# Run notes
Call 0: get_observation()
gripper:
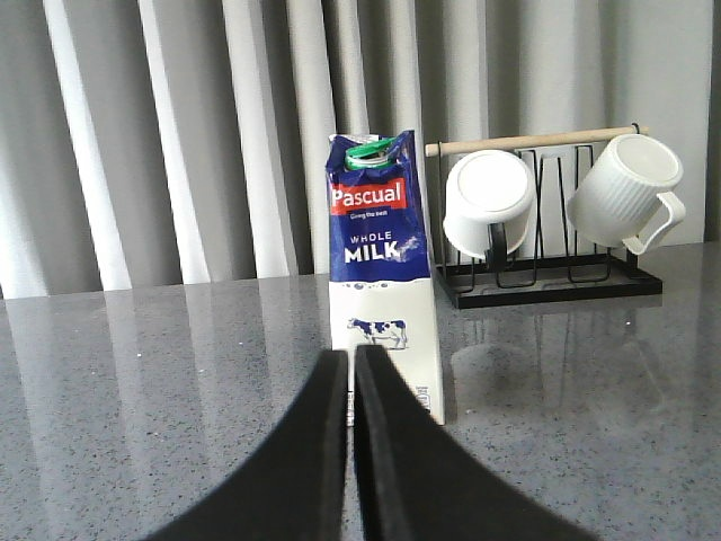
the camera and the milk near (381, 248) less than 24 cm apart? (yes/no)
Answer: No.
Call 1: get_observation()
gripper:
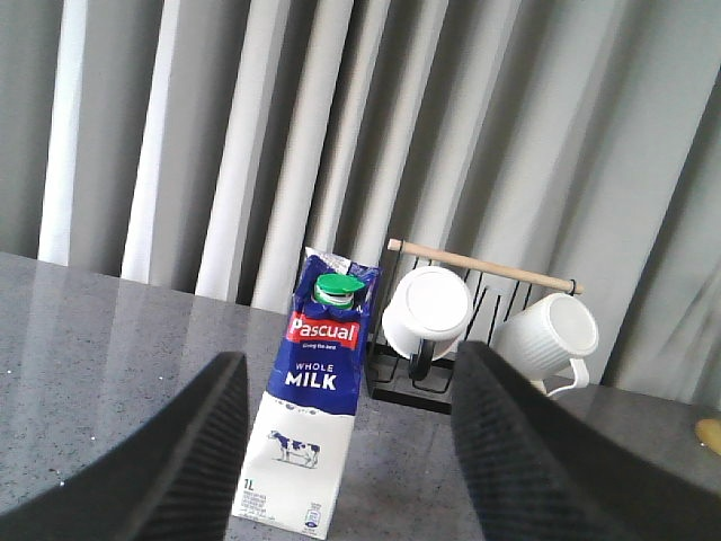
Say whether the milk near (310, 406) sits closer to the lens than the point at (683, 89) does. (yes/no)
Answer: Yes.
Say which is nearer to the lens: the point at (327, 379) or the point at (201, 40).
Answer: The point at (327, 379) is in front.
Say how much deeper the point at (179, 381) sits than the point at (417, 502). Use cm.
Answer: I'd say 8.6 cm.
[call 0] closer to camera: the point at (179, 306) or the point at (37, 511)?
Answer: The point at (37, 511).
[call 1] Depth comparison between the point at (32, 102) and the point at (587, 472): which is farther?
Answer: I think the point at (32, 102).
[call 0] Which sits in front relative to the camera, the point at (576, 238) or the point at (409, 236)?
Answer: The point at (409, 236) is nearer.
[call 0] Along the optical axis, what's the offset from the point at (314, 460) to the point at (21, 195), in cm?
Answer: By about 70.1 cm.
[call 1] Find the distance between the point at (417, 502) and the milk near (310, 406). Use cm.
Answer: I get 17.7 cm.
